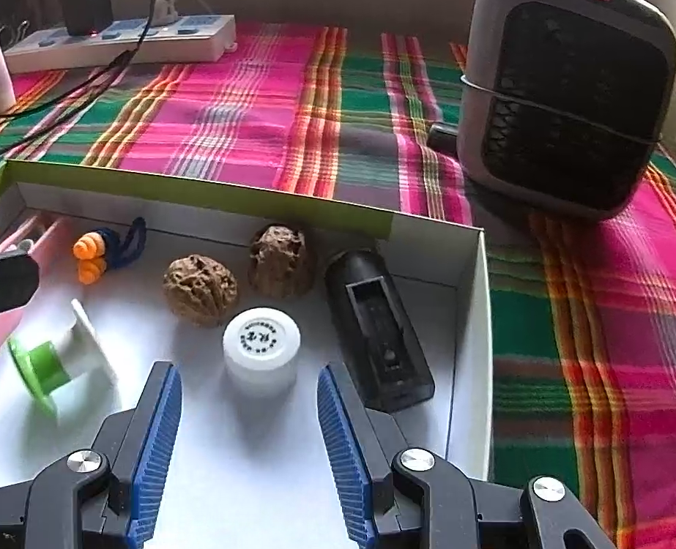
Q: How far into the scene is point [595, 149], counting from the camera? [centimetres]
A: 20.4 cm
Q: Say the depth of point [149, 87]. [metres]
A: 0.317 m
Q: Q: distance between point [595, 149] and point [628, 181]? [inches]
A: 1.2 in
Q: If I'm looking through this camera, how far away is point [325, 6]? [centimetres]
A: 48.1 cm
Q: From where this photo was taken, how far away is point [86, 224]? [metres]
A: 0.205 m
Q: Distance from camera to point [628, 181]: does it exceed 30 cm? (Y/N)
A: N
